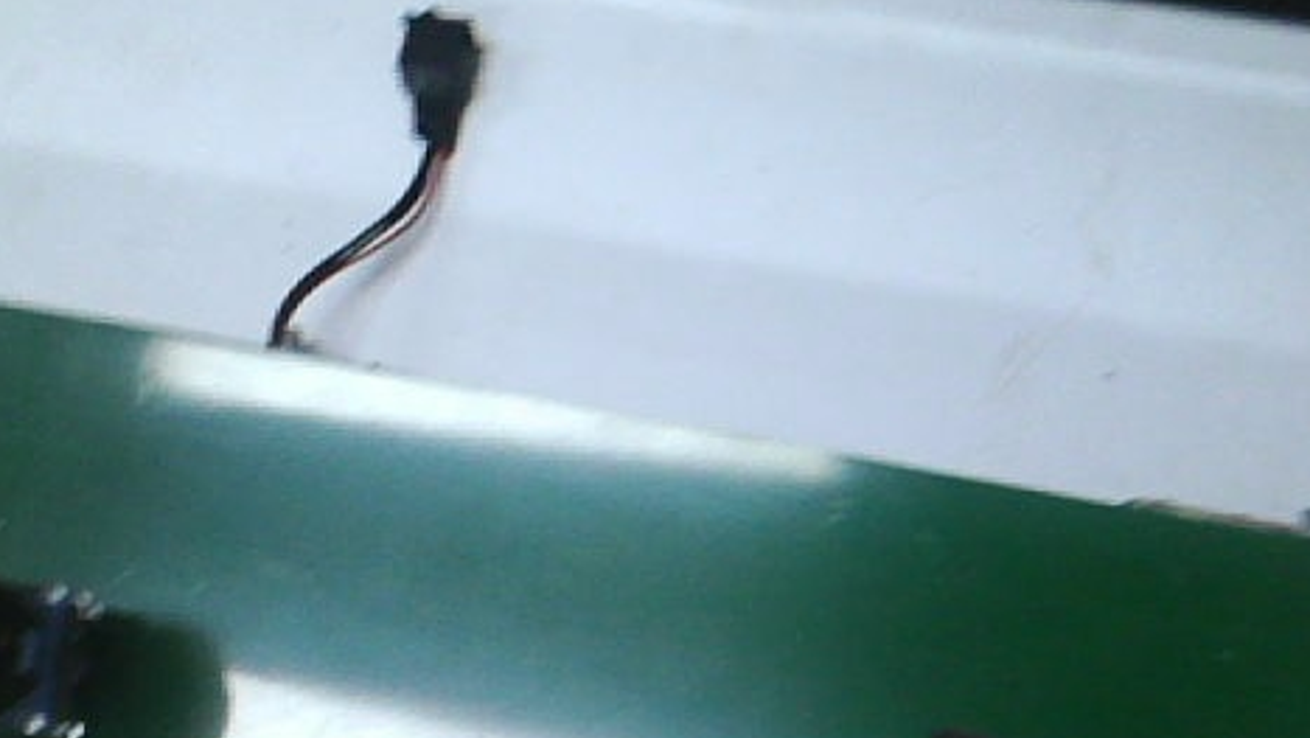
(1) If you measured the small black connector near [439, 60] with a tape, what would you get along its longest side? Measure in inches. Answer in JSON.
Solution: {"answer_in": 1.4}
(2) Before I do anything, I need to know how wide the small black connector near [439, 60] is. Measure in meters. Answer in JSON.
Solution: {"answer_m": 0.021}
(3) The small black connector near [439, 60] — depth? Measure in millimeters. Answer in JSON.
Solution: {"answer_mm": 390}
